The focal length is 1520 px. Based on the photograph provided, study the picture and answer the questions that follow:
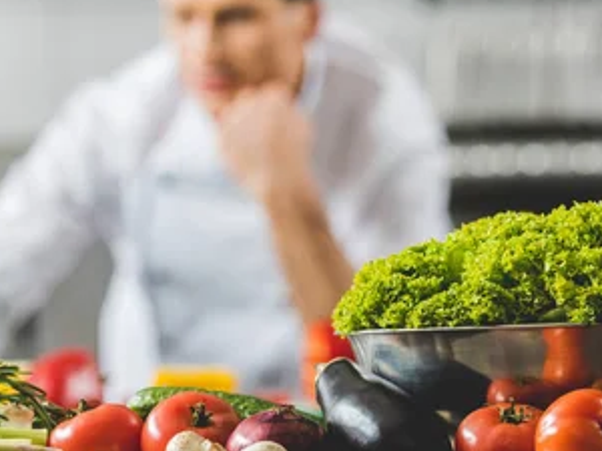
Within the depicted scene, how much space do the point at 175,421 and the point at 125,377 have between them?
259cm

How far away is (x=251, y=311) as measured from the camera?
3913 mm

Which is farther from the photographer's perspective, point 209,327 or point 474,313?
point 209,327

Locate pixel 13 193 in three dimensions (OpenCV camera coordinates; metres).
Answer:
(-0.72, -0.08, 3.80)

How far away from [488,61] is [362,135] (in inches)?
30.7

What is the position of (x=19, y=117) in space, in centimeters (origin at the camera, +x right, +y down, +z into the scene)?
(-91, -35, 492)

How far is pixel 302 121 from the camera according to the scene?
3587mm

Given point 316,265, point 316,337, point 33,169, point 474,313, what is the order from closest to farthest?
point 474,313
point 316,337
point 316,265
point 33,169

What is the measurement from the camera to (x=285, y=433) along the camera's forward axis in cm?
111

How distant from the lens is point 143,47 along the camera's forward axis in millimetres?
4942

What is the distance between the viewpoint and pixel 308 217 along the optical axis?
3374mm

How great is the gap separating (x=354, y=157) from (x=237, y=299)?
0.49 meters

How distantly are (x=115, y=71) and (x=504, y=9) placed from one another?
1.27 meters

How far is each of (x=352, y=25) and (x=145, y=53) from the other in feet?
2.24

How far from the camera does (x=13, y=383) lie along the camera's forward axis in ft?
4.13

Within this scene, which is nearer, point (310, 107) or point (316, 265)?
point (316, 265)

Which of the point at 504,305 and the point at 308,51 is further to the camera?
the point at 308,51

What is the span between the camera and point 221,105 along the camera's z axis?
3.62 metres

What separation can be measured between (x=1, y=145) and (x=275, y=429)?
385 cm

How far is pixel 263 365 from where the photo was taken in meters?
3.83

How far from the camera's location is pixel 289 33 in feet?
11.7

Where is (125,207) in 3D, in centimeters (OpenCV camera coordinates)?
(-46, -5, 401)

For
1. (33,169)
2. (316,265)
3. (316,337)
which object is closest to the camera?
(316,337)
